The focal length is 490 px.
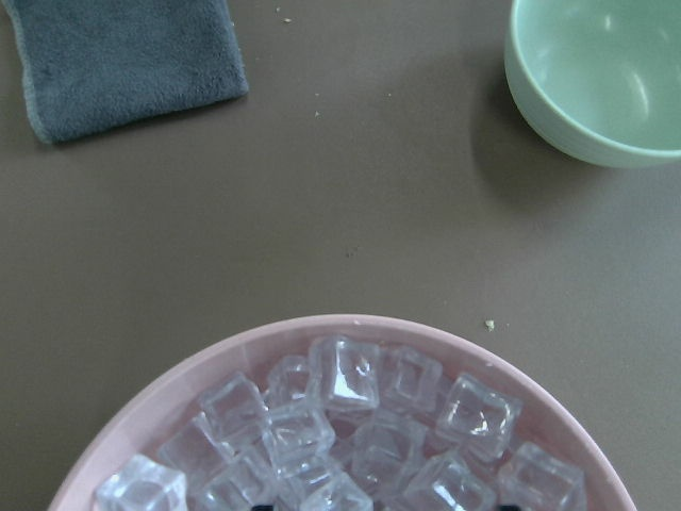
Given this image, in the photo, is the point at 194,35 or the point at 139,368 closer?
the point at 139,368

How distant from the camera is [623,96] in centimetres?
29.7

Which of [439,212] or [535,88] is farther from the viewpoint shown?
[439,212]

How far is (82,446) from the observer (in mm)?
247

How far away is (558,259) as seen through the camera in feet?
0.913

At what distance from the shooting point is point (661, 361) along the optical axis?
266 mm

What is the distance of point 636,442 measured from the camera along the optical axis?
0.840 feet

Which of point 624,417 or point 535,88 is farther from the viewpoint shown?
point 624,417

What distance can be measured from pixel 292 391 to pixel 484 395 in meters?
0.073

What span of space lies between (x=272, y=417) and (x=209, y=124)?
0.181 meters

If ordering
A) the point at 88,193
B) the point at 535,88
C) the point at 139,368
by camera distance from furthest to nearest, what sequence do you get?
the point at 88,193 → the point at 139,368 → the point at 535,88

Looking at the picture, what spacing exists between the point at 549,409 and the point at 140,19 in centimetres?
30.2

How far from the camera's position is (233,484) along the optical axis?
0.612 ft

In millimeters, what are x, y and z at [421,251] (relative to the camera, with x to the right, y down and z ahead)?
(45, -1, 277)

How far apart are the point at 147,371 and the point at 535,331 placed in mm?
209

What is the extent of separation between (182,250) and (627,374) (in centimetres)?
25.1

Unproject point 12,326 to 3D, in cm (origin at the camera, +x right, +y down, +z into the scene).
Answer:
(-17.5, 3.8, 26.1)

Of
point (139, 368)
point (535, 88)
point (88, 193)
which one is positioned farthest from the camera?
point (88, 193)

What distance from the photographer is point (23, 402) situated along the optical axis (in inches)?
9.90

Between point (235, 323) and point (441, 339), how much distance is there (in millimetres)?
133

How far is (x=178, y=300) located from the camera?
266 millimetres

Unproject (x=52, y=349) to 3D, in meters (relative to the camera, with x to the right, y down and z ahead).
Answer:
(-0.152, 0.050, 0.258)

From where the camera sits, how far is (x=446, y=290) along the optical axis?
0.272m
